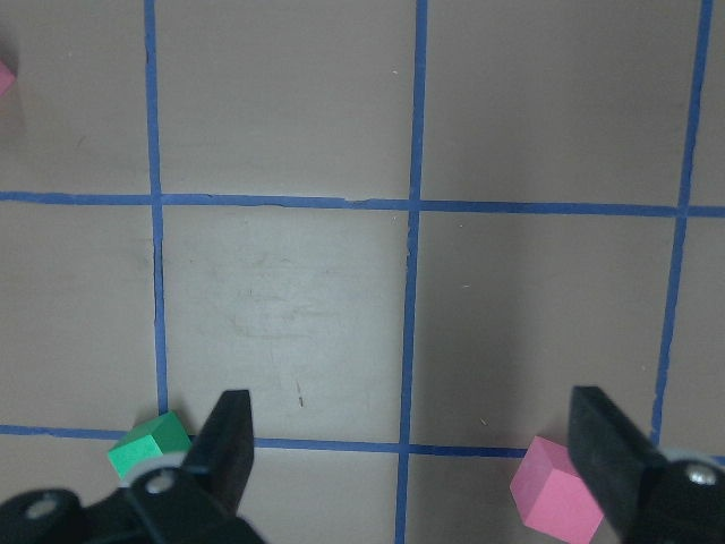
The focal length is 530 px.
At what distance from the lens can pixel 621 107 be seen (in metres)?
0.461

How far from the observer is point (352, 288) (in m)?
0.496

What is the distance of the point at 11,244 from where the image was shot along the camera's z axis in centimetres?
50.2

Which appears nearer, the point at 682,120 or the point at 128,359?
the point at 682,120

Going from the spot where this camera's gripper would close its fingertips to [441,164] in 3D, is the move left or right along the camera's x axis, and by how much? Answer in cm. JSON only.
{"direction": "right", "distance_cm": 5.1}

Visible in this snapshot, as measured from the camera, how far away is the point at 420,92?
0.465 meters

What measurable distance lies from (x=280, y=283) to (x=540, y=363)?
25.7 centimetres

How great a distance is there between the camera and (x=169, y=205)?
490mm

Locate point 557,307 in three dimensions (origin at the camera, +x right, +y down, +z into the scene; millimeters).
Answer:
(173, 35, 492)

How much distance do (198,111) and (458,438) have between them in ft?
1.282

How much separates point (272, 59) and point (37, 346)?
0.358 meters

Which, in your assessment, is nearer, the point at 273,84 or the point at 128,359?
the point at 273,84

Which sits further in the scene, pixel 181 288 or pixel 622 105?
pixel 181 288

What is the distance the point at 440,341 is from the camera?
1.645 ft

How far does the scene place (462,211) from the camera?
1.577 feet

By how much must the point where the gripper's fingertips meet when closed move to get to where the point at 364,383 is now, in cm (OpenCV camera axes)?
(-1.9, 7.1, 35.2)

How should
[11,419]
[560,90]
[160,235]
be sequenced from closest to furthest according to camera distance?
[560,90]
[160,235]
[11,419]

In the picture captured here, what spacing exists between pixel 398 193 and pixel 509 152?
4.11 inches

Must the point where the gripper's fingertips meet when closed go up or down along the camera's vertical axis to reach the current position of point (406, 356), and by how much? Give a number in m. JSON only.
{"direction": "down", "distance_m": 0.044}

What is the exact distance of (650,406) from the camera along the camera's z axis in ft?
1.655

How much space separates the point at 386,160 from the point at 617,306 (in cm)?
25.2

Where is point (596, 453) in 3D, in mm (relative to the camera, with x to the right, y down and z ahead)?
(54, 44, 127)

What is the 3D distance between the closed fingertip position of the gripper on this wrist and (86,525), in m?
0.090

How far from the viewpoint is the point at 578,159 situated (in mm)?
469

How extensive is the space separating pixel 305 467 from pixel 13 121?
42.6 centimetres

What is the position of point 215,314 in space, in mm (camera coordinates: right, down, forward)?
(-149, 43, 506)

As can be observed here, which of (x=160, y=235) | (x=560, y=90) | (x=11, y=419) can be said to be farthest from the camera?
(x=11, y=419)
